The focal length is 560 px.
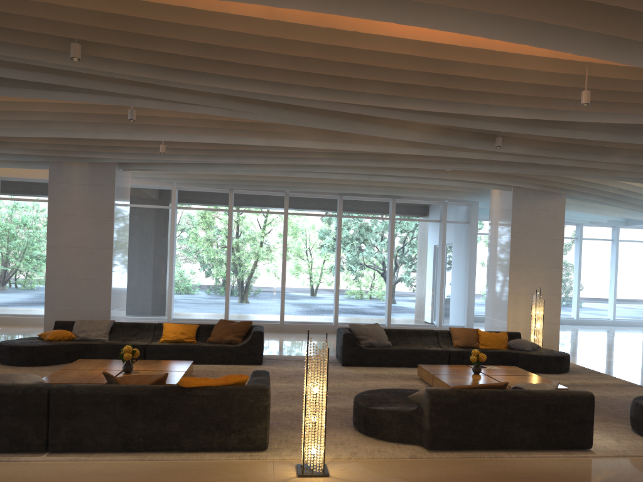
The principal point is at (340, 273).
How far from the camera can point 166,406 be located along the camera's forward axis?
487 centimetres

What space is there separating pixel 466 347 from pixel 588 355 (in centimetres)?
361

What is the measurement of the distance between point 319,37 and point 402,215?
31.2 feet

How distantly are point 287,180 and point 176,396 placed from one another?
8906 millimetres

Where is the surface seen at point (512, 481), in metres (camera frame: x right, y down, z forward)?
(1.42, 1.72, 4.60)

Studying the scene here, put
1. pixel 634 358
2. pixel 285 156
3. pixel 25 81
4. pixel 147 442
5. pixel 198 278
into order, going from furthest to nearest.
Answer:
1. pixel 198 278
2. pixel 634 358
3. pixel 285 156
4. pixel 25 81
5. pixel 147 442

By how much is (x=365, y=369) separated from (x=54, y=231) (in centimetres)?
675

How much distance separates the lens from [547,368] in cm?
948

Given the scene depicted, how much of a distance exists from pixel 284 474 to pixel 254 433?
1.85ft

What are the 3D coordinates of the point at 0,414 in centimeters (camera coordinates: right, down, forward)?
(-286, 119, 469)

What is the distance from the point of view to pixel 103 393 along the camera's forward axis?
4.81m

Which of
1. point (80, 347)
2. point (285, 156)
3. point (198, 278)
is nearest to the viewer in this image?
point (80, 347)

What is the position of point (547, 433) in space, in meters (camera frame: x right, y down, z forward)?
(1.98, 1.54, 5.33)

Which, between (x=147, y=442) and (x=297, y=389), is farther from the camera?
(x=297, y=389)

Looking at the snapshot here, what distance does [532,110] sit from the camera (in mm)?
6404

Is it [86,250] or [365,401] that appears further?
[86,250]

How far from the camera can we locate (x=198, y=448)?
4920 millimetres

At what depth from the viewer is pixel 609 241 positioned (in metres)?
19.6

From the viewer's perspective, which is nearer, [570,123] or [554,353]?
[570,123]

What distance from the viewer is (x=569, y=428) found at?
211 inches

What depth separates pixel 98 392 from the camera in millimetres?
4804

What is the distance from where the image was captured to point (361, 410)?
18.6 ft

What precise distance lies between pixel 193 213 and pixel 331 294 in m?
4.02
